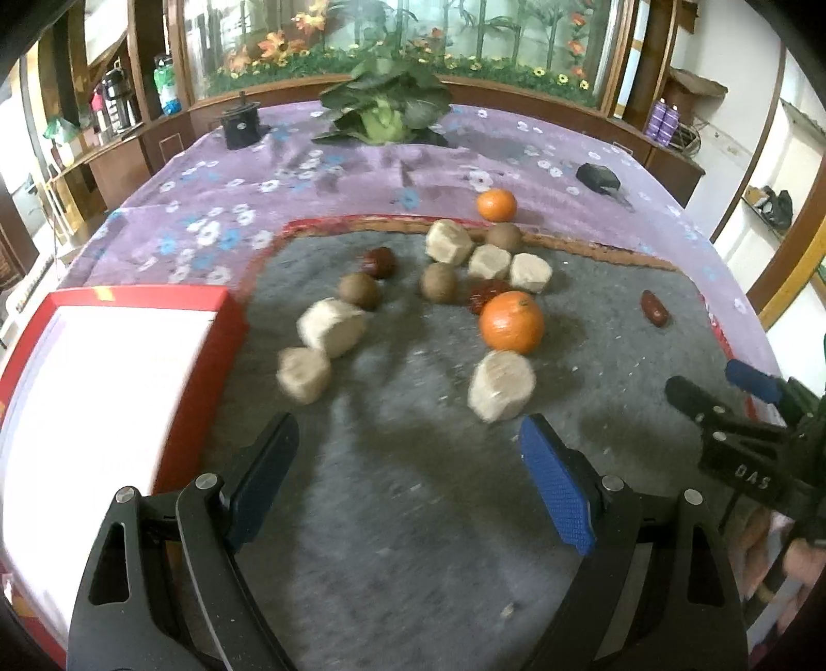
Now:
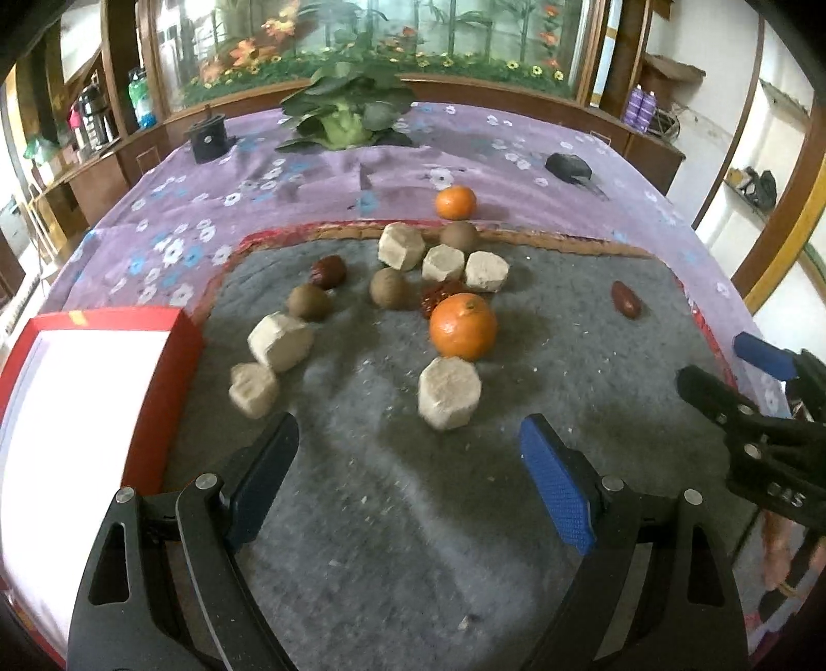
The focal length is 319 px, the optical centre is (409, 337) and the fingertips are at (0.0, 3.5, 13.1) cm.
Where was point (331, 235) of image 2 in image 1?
[378, 227]
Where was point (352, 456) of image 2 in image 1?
[403, 444]
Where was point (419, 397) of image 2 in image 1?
[472, 389]
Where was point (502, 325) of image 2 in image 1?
[545, 325]
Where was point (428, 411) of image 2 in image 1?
[482, 402]
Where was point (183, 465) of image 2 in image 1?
[218, 453]
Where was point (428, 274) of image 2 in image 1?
[475, 272]
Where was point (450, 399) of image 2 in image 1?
[507, 391]
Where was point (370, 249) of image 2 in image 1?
[416, 243]
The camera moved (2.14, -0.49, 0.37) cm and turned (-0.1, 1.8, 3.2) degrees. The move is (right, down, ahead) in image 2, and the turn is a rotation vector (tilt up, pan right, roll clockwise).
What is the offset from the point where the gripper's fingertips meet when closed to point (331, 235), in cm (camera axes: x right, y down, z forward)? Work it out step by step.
In image 1: (378, 227)
Lens distortion: too large to triangulate
Depth by eye ≈ 21.4 cm
Right of the camera ≈ -5.5 cm
Down from the camera ≈ -7.2 cm
From the fingertips = (right, down, depth) - fingertips = (-5.5, -7.2, 21.4) - (0.0, 3.5, 13.1) = (-5.5, -10.7, 8.3) cm
Between the fingers? no
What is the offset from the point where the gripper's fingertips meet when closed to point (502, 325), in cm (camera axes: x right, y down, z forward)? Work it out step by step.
In image 1: (545, 325)
Lens distortion: too large to triangulate
Depth by eye ≈ 18.1 cm
Right of the camera = (x - centre x) · depth / focal length = (502 - 409) · 18.1 / 319 = 5.3 cm
Down from the camera = (y - centre y) · depth / focal length = (325 - 337) · 18.1 / 319 = -0.7 cm
From the fingertips = (right, down, depth) - fingertips = (5.3, -0.7, 18.1) - (0.0, 3.5, 13.1) = (5.3, -4.2, 5.0) cm
Between the fingers? no
